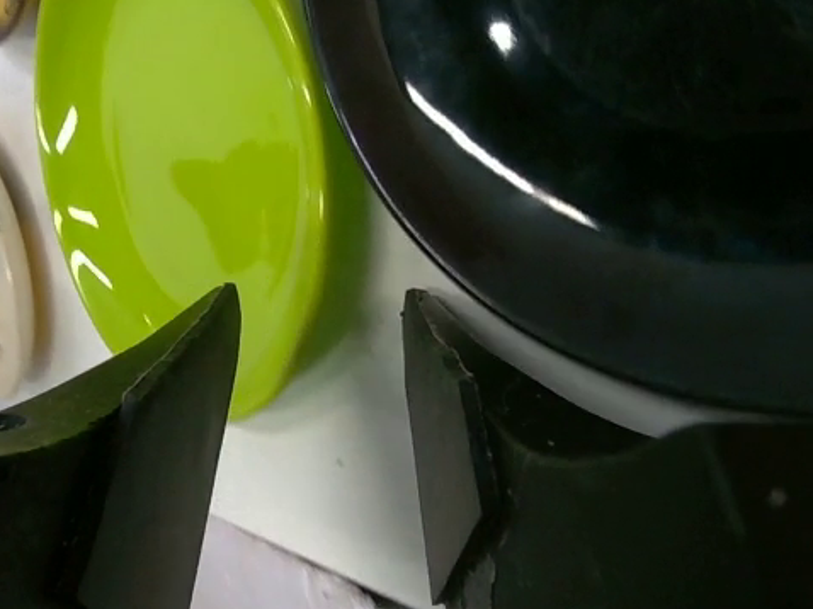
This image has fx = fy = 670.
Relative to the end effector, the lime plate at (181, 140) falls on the left.
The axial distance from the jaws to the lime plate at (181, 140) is 6.7 cm.
